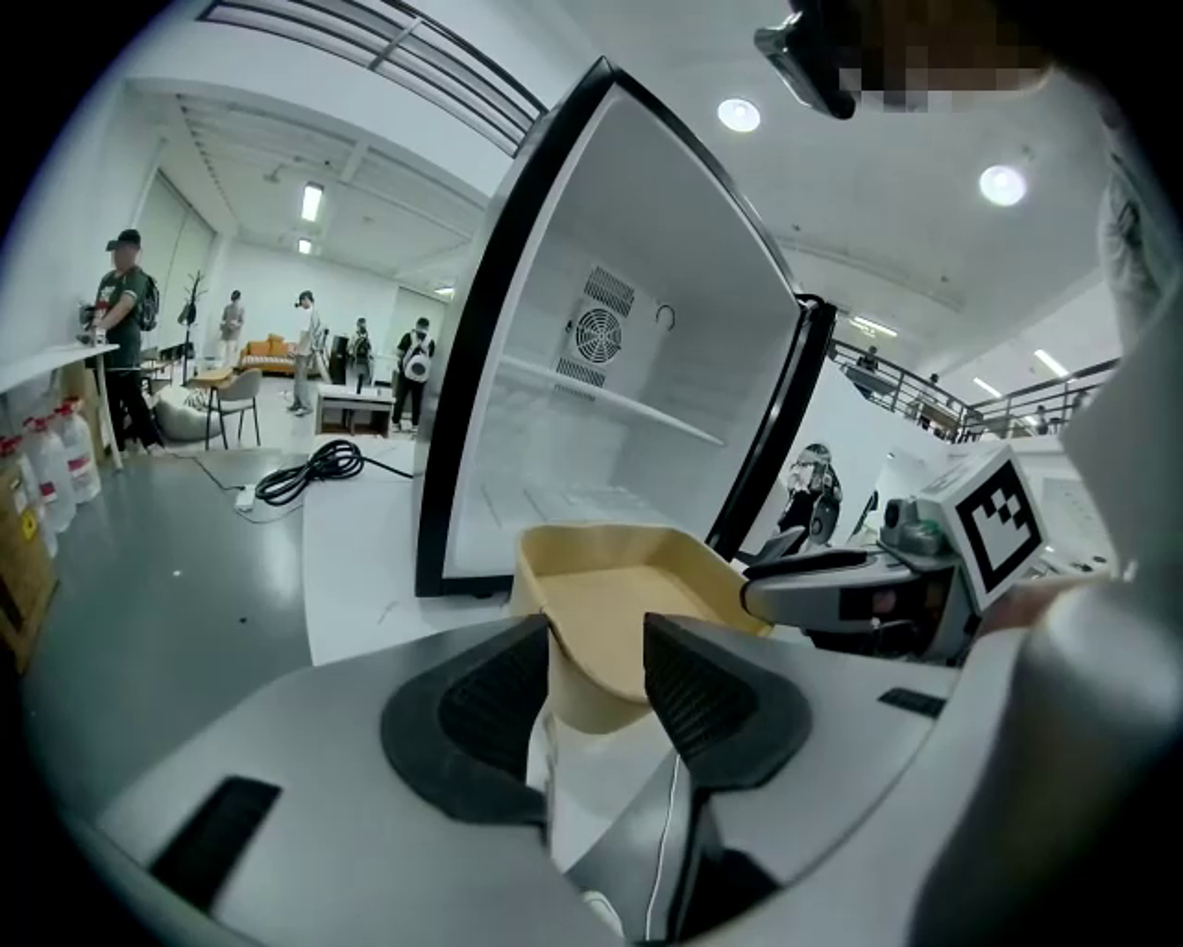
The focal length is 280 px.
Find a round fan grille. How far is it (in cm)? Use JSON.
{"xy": [597, 330], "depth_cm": 39.2}
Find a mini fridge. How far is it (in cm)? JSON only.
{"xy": [631, 350], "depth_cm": 45.1}
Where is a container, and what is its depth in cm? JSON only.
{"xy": [594, 578], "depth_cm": 16.0}
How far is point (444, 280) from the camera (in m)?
3.44
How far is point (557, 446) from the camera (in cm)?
45.5
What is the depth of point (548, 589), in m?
0.14
